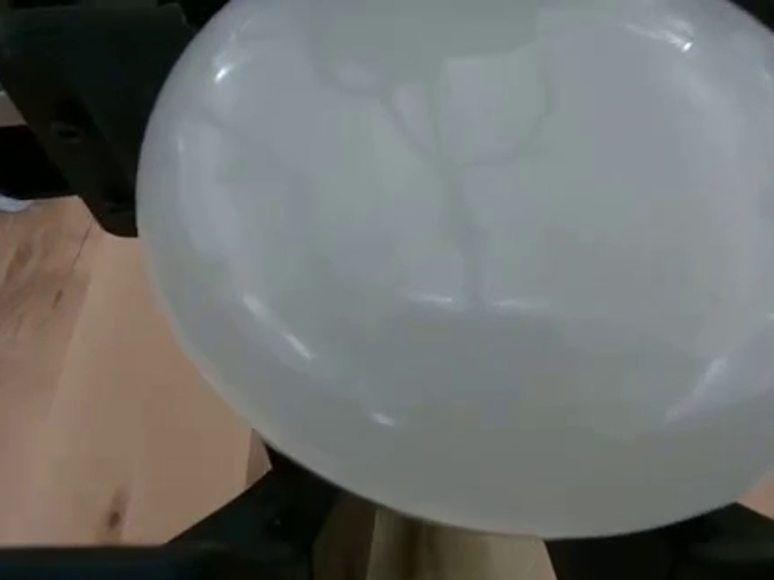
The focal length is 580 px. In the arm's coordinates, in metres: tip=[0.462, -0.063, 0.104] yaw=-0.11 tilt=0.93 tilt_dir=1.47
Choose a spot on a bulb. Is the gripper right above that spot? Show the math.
Bulb: at (510, 268)
Where the gripper would land: (454, 418)
Error right in the picture ~ 0.003 m
Error up in the picture ~ -0.005 m, ignoring height (the point only appears above the landing spot because of the viewpoint)
Picture right, in the arm's axes = (cos(yaw), sin(yaw)) = (cos(-0.11), sin(-0.11)) = (0.994, -0.110)
Picture up, in the arm's axes = (-sin(yaw), cos(yaw)) = (0.110, 0.994)
Move = error right * picture right + error up * picture up = 0.003 * (0.994, -0.110) + (-0.005) * (0.110, 0.994) = (0.002, -0.005) m
New position = tip + move = (0.462, -0.063) + (0.002, -0.005) = (0.464, -0.068) m
Distance to move = sqrt(0.002**2 + (-0.005)**2) = 0.005 m
Lined up (within 0.02 m)? 0.005 < 0.02, so yes
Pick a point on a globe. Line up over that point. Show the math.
Globe: at (357, 454)
Where the gripper would land: (454, 418)
Error right in the picture ~ -0.014 m
Error up in the picture ~ -0.023 m
Picture right, in the arm's axes = (cos(yaw), sin(yaw)) = (cos(-0.11), sin(-0.11)) = (0.994, -0.110)
Picture up, in the arm's axes = (-sin(yaw), cos(yaw)) = (0.110, 0.994)
Move = error right * picture right + error up * picture up = -0.014 * (0.994, -0.110) + (-0.023) * (0.110, 0.994) = (-0.016, -0.021) m
New position = tip + move = (0.462, -0.063) + (-0.016, -0.021) = (0.446, -0.084) m
Distance to move = sqrt((-0.016)**2 + (-0.021)**2) = 0.026 m
Lined up to begin with (within 0.02 m)? 0.026 >= 0.02, so no
